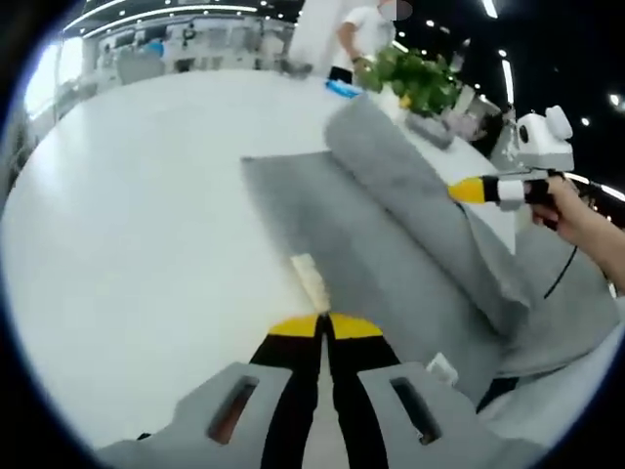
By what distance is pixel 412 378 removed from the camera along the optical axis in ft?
0.173

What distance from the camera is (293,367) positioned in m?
0.065

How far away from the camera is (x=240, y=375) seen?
0.054m

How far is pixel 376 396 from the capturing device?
47 millimetres

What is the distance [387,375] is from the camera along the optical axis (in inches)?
2.22

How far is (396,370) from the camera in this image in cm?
5.9
